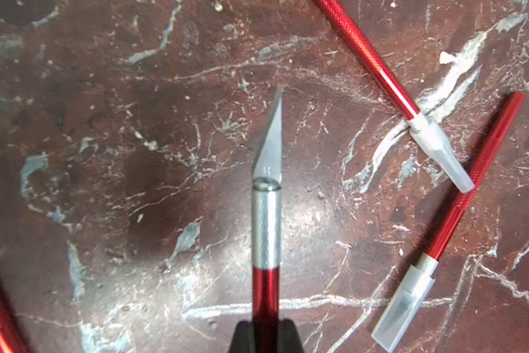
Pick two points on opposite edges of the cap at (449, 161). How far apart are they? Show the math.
Physical span ≈ 4.7 cm
Edge pixels: (414, 117), (472, 189)
Span in pixels = √((472 - 414)² + (189 - 117)²) = 92 px
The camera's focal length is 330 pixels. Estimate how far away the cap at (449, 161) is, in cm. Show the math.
Depth = focal length · physical span / span in pixels = 330 · 4.7 / 92 = 16.9 cm
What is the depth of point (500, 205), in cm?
18.9
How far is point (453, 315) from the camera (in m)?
0.19
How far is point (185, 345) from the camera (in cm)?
14.7
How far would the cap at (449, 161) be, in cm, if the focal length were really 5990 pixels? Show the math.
Depth = focal length · physical span / span in pixels = 5990 · 4.7 / 92 = 306.0 cm
